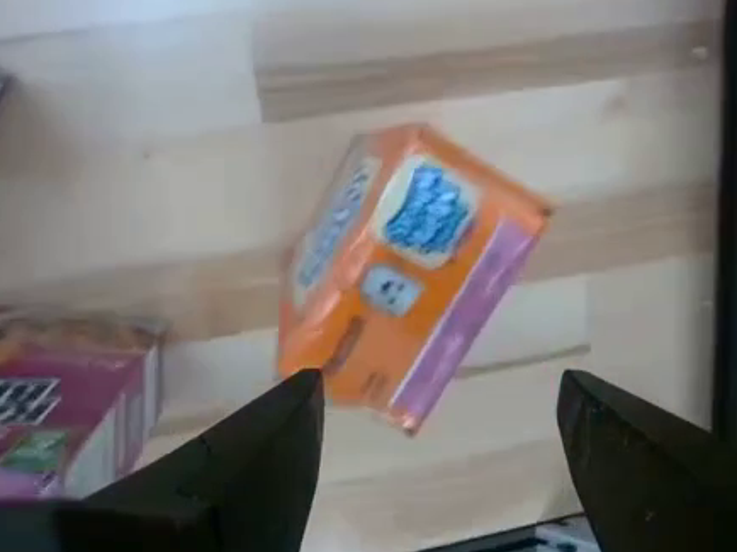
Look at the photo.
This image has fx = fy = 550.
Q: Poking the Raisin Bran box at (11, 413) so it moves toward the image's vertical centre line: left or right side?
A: Left.
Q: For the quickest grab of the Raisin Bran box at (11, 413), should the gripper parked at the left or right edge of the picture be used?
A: Left.
